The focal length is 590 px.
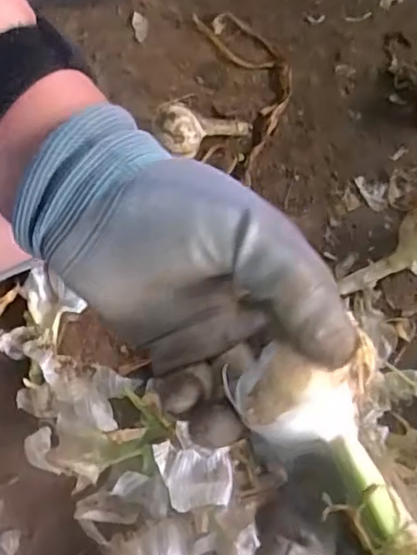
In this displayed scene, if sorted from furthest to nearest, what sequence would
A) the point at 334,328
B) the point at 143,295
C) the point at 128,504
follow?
the point at 128,504, the point at 143,295, the point at 334,328

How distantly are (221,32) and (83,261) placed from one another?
1.251 feet

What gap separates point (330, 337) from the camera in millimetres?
186

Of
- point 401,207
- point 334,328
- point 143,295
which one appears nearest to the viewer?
point 334,328

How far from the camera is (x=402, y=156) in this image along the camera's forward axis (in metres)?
0.498

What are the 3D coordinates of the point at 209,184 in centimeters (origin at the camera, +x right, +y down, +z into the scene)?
(0.0, -3.2, 20.5)

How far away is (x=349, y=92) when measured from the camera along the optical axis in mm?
519

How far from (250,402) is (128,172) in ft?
0.297

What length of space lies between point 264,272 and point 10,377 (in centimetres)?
33.3

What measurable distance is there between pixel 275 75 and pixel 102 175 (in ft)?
1.179

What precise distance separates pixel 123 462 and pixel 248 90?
0.330 m

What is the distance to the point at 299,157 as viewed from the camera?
511mm

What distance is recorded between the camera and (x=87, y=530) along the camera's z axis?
42.6 centimetres

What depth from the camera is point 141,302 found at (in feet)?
0.749

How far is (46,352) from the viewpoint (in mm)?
447

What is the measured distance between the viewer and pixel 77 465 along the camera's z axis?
423 mm

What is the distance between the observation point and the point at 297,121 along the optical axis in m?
0.517

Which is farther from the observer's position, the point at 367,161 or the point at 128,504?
the point at 367,161

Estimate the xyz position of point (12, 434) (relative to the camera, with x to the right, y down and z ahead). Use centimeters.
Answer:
(-15.2, 12.2, 45.4)

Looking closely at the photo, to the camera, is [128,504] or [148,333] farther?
[128,504]

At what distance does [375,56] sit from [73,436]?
40.7 cm

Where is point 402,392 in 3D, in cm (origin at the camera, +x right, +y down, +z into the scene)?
(14.7, 8.8, 44.0)

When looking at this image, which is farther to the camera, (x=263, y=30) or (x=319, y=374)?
(x=263, y=30)
